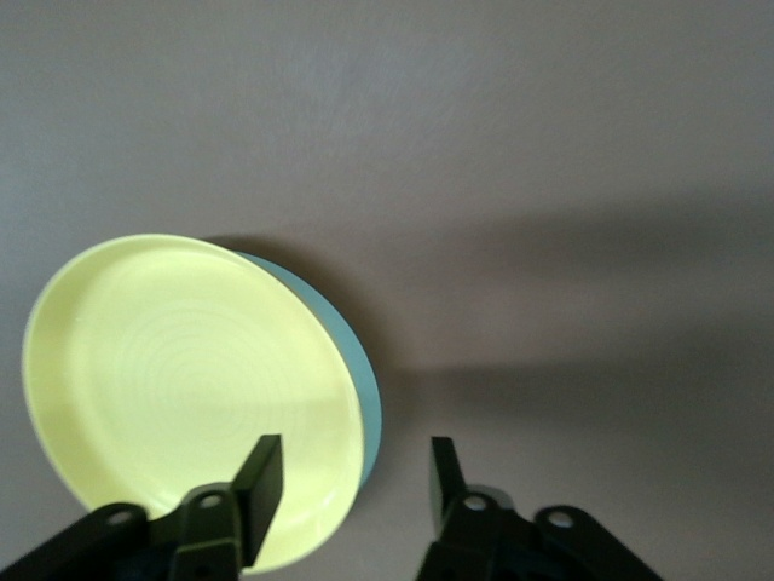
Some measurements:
Prompt: Say the move that gets the fingers lined up with the yellow plate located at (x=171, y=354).
Response: left: 0.112 m and up: 0.013 m

Prompt: Ignoring left-right and up-down, how far ahead of the fingers along the gripper's axis is the yellow plate?
Response: 0.103 m

